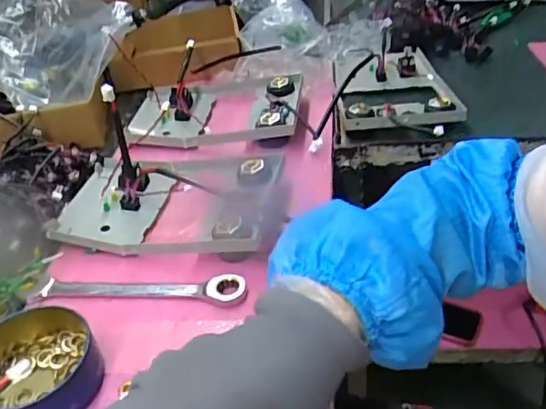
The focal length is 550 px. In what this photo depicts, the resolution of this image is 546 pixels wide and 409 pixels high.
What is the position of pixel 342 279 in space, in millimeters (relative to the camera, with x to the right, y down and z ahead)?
(37, 40, 296)

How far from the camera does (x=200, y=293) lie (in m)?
0.512

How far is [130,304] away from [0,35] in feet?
1.696

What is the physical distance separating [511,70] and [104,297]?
2.217 feet

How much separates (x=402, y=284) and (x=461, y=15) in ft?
2.764

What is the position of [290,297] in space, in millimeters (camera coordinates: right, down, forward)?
(9, 48, 289)

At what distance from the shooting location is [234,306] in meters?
0.495

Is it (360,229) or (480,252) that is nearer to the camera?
(360,229)

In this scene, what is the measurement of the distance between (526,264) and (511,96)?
17.96 inches

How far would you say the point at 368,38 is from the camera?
0.925 metres

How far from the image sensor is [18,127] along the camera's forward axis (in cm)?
68.8

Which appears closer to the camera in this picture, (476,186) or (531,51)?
(476,186)

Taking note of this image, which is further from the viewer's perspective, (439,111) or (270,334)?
(439,111)

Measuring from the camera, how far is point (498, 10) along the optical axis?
1.006 m

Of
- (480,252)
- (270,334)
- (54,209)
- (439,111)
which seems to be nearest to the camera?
(270,334)

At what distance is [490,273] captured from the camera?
383 millimetres

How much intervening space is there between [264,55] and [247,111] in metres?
0.099

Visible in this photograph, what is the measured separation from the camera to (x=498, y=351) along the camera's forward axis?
35.83 inches

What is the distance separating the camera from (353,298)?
0.288 metres

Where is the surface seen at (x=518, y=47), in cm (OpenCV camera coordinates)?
(39.3, -25.2, 88.4)

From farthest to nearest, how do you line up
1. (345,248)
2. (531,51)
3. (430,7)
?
1. (430,7)
2. (531,51)
3. (345,248)

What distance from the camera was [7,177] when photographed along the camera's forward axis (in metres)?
0.625

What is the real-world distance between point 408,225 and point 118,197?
37.5 cm
